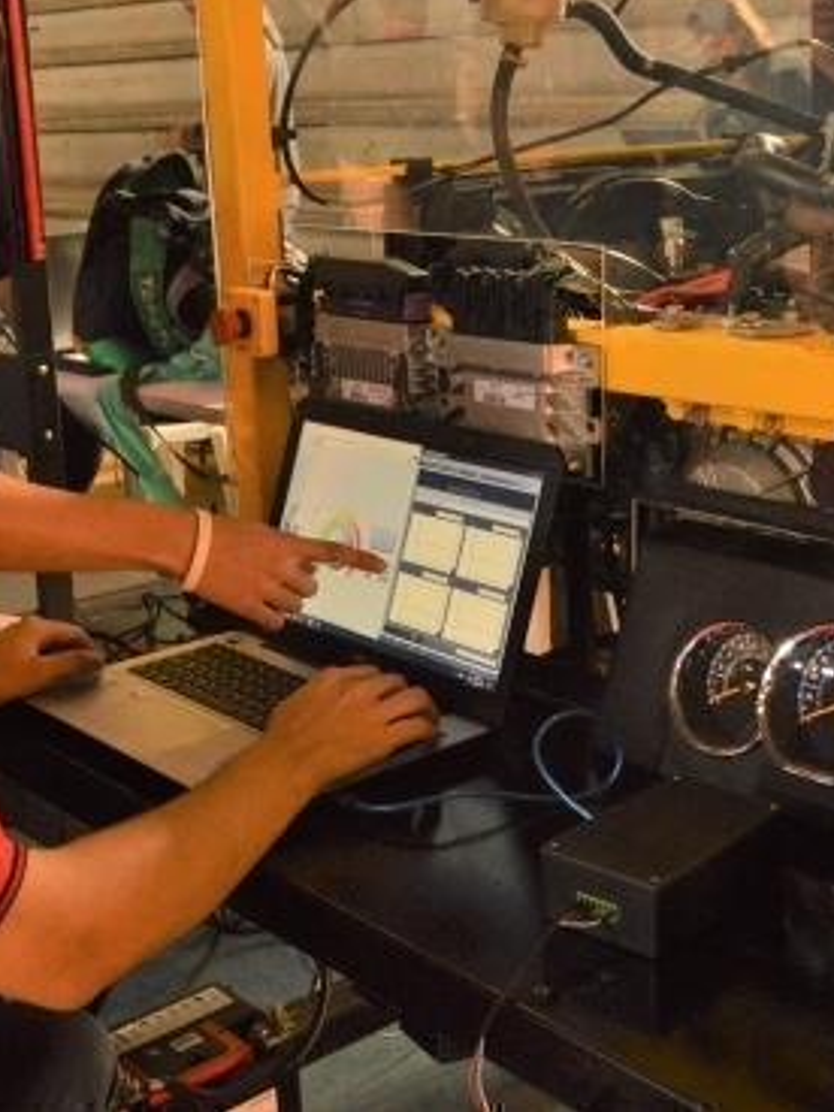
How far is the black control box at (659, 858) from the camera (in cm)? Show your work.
Edge pixels: (553, 918), (762, 801)
Real span ≈ 16.3 cm
Span in pixels = sqrt((762 - 553)^2 + (918 - 801)^2) = 240 px
Focal length ≈ 1620 px
Distance = focal length * real span / span in pixels = 1620 * 16.3 / 240 = 110.0 cm
